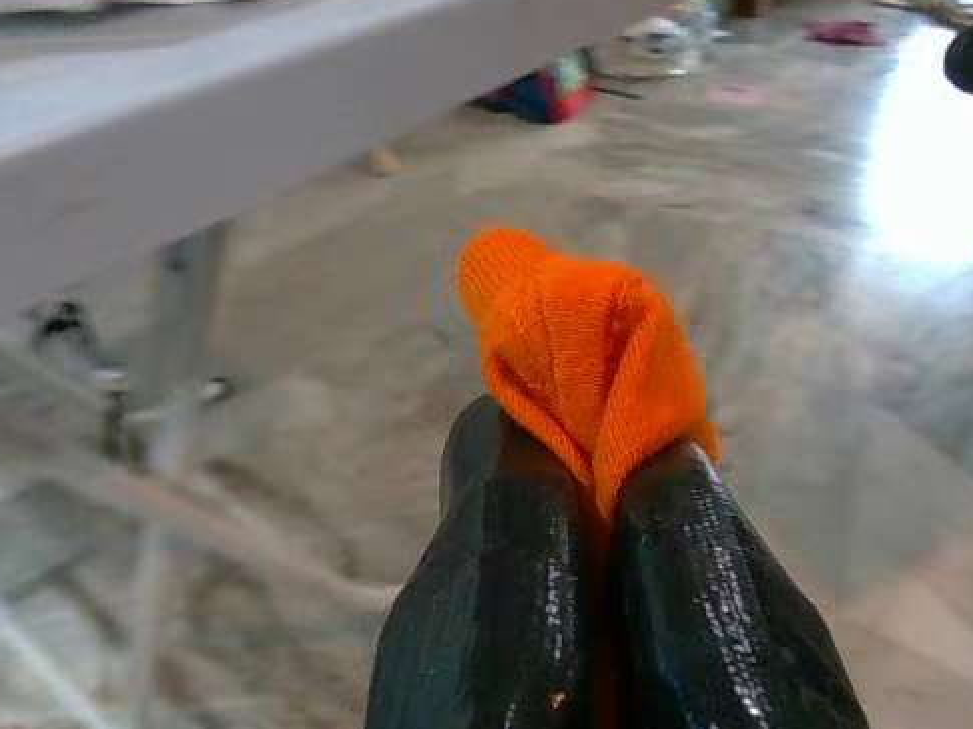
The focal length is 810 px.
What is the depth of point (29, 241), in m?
0.212
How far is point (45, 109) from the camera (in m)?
0.216
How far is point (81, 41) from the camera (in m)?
0.246
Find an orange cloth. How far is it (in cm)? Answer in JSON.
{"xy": [586, 350], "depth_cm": 7.9}
